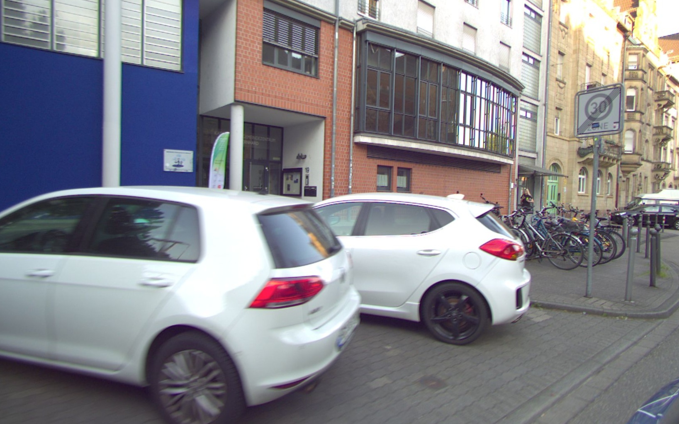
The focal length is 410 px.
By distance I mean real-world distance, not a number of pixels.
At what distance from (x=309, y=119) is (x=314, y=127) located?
1.11 feet

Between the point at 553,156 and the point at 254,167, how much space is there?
2016 cm

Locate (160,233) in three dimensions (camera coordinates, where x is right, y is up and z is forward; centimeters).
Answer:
(-117, -13, 263)

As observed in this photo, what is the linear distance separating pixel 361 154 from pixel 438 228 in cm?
1191

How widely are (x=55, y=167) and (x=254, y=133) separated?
9638 mm

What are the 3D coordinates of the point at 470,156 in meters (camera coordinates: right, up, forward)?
(6.58, 2.70, 21.04)

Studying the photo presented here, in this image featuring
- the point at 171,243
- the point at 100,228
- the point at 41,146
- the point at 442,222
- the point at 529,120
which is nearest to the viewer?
the point at 171,243

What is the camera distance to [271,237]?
8.61 ft

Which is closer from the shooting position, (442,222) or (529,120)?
(442,222)

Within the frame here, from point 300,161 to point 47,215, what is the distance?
44.0 feet

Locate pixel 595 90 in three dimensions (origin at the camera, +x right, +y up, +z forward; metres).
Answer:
(3.68, 1.69, 6.09)

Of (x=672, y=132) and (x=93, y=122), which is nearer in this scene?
(x=93, y=122)

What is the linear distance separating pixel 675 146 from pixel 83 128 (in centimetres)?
6151

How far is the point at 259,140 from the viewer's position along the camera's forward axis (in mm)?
18540

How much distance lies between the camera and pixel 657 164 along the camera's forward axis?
44.9m

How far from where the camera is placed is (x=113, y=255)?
2.65 m

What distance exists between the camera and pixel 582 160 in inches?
1186

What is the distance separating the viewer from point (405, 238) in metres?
4.46

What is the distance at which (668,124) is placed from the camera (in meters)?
44.0

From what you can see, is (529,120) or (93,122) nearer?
(93,122)

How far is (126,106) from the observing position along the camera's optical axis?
36.0 feet

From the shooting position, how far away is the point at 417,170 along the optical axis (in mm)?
18392

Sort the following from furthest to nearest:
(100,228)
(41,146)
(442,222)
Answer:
1. (41,146)
2. (442,222)
3. (100,228)
